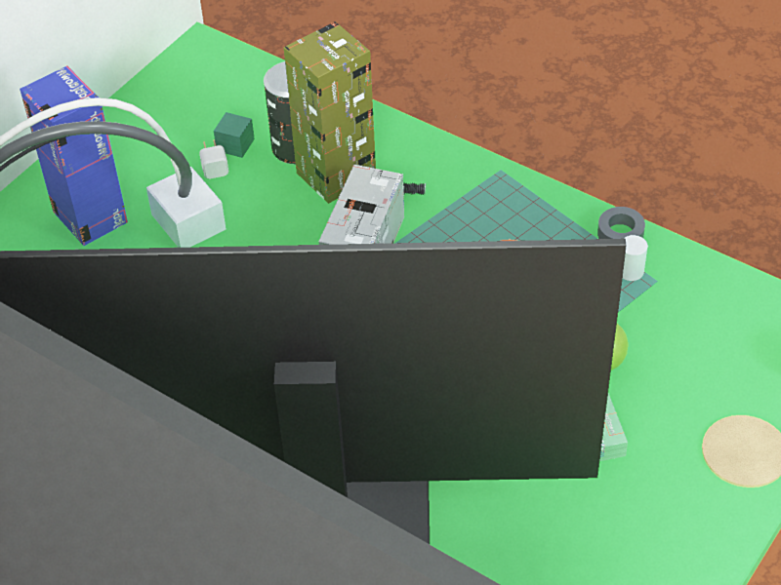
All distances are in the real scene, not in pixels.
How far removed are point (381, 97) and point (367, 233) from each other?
1691 millimetres

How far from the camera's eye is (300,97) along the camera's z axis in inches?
73.89

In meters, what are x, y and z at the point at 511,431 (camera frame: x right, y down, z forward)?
(0.116, 0.134, 1.526)

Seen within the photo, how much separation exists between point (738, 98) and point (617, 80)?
0.866ft

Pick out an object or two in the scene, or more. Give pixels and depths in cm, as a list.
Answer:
- block (234, 134): 199.9 cm

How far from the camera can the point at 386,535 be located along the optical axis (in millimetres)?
987

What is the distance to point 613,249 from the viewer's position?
1330mm

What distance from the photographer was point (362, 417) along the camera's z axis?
1509 mm

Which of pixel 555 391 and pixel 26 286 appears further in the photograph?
pixel 555 391

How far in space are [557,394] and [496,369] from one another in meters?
0.071

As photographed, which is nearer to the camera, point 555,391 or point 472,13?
point 555,391

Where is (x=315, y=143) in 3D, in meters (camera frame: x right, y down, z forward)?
(-0.090, -0.178, 1.905)

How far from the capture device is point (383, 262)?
134.3 centimetres

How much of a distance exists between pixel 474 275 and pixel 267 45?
7.671 feet

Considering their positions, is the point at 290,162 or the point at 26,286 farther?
the point at 290,162

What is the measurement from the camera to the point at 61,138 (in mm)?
1799

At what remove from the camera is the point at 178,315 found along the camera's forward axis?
54.91 inches

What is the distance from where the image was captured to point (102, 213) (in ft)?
6.281
